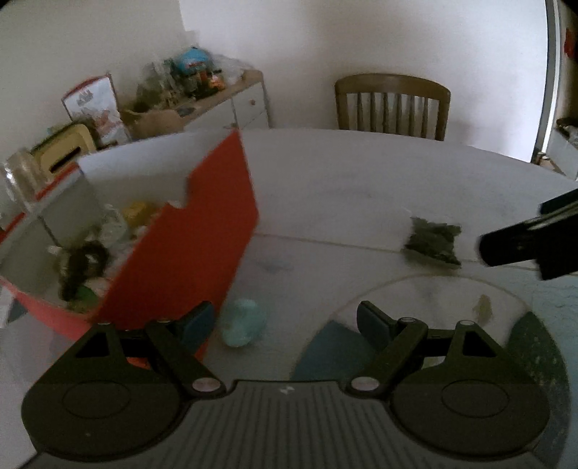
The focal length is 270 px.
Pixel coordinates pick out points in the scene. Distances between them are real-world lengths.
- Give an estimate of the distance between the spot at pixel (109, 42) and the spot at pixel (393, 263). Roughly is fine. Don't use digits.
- One hundred four centimetres
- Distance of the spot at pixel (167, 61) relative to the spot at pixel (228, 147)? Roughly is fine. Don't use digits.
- One hundred centimetres
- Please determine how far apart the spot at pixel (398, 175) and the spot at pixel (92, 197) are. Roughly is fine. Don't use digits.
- Forty-five centimetres
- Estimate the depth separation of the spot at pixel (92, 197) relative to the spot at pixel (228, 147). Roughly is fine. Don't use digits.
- Eleven centimetres
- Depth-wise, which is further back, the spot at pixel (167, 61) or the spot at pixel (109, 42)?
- The spot at pixel (167, 61)
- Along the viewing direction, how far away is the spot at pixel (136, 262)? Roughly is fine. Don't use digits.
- Thirteen centimetres
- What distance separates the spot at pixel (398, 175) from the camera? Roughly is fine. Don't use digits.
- Thirty-four centimetres
